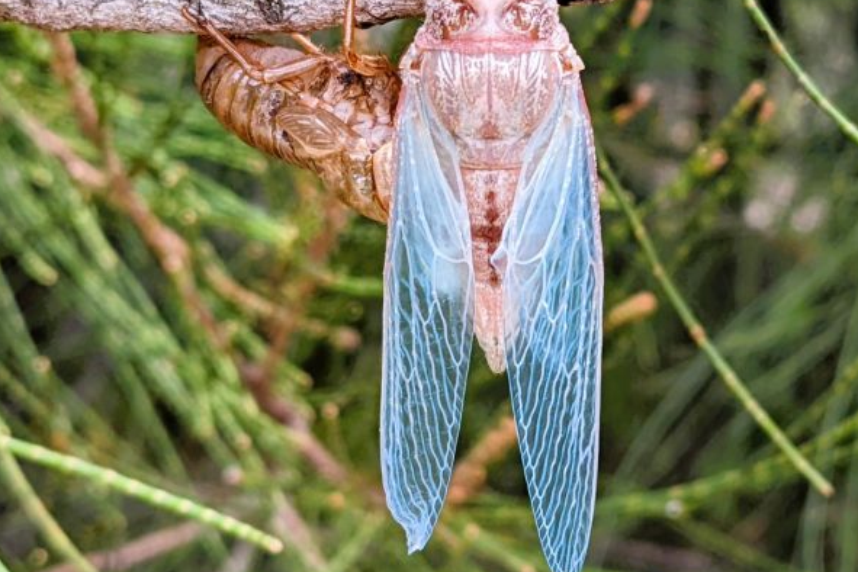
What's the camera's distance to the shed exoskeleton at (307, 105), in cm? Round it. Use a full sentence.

The shed exoskeleton at (307, 105) lies at roughly 18 centimeters from the camera.

